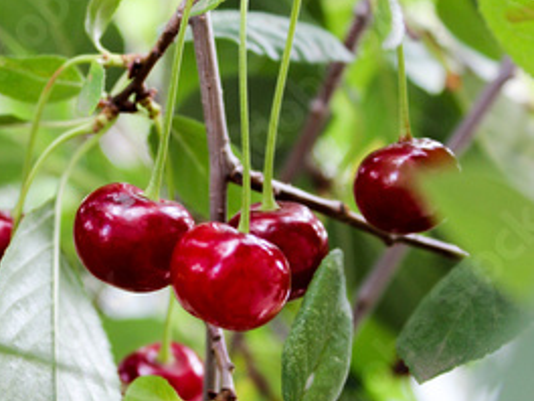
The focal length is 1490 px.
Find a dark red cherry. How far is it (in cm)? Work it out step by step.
Position in the image: (229, 276)
Opposite edges: (174, 252), (286, 300)
Size in pixels = √((286 - 174)² + (300 - 252)²) = 122 px
Actual size ≈ 2.0 cm
Distance = focal length × actual size / size in pixels = 1490 × 2.0 / 122 = 24.4 cm
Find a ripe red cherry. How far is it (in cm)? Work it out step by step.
Position in the image: (128, 237)
Opposite edges: (75, 213), (170, 256)
Size in pixels = √((170 - 75)² + (256 - 213)²) = 104 px
Actual size ≈ 1.9 cm
Distance = focal length × actual size / size in pixels = 1490 × 1.9 / 104 = 27.2 cm
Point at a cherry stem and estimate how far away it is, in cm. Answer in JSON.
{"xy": [245, 84], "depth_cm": 24.7}
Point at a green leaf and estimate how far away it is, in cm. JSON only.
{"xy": [53, 393], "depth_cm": 26.4}
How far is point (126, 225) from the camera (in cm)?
26.8
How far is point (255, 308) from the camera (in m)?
0.251
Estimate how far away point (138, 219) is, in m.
0.269
